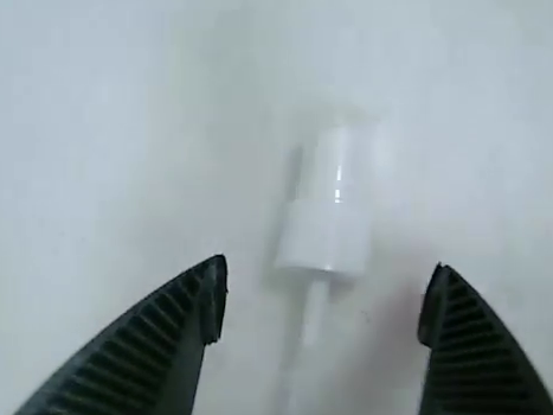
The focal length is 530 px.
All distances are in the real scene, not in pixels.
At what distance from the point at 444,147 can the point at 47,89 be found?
0.166 meters

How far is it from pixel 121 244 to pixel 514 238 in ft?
0.423

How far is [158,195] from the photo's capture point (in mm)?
191

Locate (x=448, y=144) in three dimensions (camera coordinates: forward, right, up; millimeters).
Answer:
(155, 49, 18)

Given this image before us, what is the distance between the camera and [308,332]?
15.4cm

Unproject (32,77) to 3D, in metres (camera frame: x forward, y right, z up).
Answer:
(0.234, -0.106, 0.056)

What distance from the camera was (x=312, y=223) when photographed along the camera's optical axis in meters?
0.159

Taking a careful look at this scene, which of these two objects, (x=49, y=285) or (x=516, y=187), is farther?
(x=49, y=285)

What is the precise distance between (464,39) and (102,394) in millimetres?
137

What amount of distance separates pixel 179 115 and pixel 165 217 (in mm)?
38

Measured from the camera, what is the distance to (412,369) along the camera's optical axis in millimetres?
143

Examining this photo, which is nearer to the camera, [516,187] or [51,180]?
[516,187]

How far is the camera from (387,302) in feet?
0.493

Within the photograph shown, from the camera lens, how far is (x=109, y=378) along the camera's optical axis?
93 mm

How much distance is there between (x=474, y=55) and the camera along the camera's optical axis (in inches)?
6.22

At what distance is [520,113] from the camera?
14.9 centimetres

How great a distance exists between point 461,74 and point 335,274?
6.9 centimetres

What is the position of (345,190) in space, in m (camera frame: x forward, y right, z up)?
(0.160, 0.021, 0.005)

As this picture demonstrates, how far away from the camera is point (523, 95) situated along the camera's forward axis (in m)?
0.150

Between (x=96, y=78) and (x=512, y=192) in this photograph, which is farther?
(x=96, y=78)
